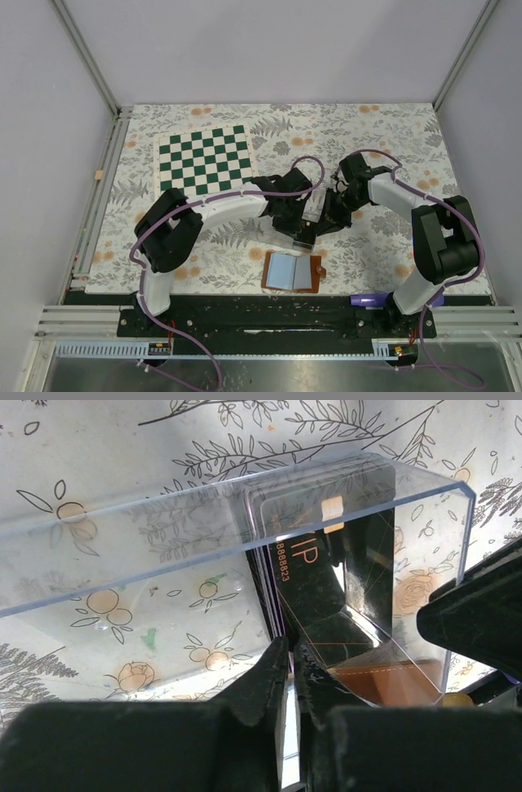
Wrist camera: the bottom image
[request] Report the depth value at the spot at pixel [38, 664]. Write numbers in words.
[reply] Sixteen centimetres.
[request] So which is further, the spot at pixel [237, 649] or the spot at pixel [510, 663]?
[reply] The spot at pixel [237, 649].
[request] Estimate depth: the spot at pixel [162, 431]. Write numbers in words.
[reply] Thirteen centimetres.
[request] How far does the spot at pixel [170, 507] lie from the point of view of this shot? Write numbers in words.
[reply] Fourteen centimetres.
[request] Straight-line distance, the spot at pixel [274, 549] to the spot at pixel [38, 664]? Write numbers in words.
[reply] Twelve centimetres.
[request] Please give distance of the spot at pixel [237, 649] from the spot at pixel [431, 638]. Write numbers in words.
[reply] Ten centimetres.
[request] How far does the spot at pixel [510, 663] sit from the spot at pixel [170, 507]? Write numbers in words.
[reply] Thirteen centimetres.
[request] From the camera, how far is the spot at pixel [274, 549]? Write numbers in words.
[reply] Thirteen centimetres.
